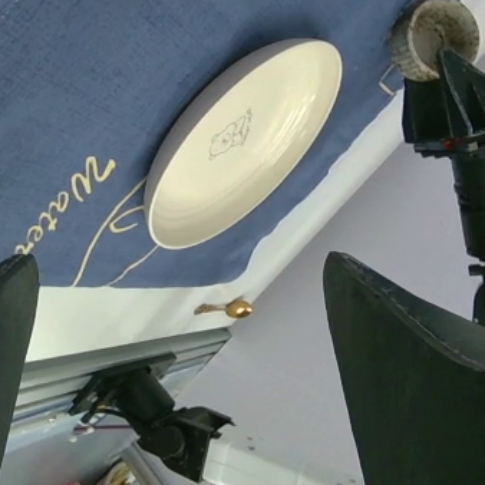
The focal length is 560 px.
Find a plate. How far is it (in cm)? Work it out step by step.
Position in the image: (246, 132)
Endpoints: (149, 229), (332, 46)
Size in pixels = √((332 − 149)² + (229 − 46)²) = 259 px
Physical size ≈ 19.3 cm
Distance = focal length × physical size ÷ size in pixels = 560 × 19.3 ÷ 259 = 41.7 cm
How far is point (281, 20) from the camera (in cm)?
37.9
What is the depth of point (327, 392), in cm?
91.6
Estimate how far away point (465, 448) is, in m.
0.074
